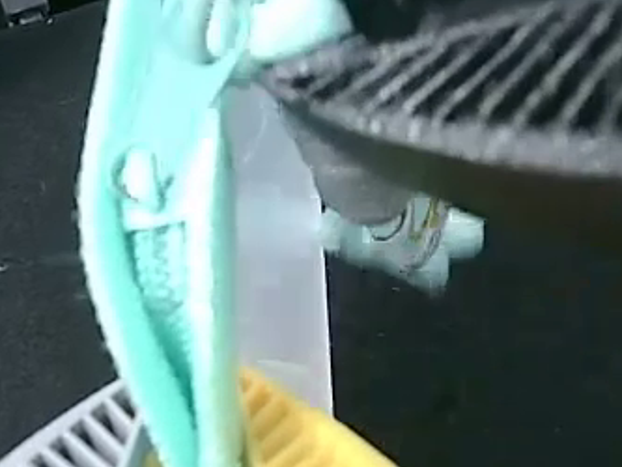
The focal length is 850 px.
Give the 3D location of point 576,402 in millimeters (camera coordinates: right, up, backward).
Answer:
(92, -59, -307)

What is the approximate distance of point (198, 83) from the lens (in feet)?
0.392

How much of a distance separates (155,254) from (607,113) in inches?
2.19

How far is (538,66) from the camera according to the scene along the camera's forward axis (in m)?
0.080

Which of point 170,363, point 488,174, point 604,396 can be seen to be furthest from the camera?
point 604,396

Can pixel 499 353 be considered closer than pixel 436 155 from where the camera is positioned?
No

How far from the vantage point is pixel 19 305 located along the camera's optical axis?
347mm

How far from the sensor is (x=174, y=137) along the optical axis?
4.49 inches

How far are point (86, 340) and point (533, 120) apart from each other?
0.286m

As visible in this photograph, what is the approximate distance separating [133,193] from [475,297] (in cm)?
24.9

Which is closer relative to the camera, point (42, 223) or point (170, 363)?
point (170, 363)

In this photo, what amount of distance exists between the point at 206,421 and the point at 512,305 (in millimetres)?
246

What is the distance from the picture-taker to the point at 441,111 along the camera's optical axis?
0.276ft

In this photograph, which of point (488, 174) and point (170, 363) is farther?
point (170, 363)

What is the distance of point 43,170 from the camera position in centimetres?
39.6

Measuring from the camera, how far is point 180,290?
0.345 feet

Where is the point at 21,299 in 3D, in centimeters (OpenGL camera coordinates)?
(-12.2, -2.8, -34.8)

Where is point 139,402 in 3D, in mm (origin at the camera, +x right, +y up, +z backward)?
(-21, -21, -103)

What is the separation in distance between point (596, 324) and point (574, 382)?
2.7 cm

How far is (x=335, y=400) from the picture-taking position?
311 mm

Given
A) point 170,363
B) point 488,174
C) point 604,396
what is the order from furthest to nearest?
point 604,396 > point 170,363 > point 488,174

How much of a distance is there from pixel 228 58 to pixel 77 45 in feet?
1.183

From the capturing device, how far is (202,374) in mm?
105
